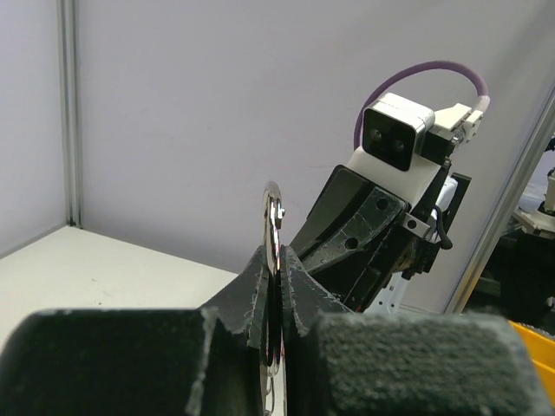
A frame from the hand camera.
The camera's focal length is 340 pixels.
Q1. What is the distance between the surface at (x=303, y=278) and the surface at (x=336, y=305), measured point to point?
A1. It comes to 2.1 centimeters.

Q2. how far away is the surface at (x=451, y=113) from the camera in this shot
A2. Close to 23.1 centimeters.

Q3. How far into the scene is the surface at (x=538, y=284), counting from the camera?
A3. Maybe 186.5 centimeters.

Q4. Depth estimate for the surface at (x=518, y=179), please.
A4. Maybe 69.1 centimeters.

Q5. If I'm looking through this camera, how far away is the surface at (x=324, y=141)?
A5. The camera is 72.9 centimeters from the surface at (x=324, y=141).

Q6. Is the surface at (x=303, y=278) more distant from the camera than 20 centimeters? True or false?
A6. False

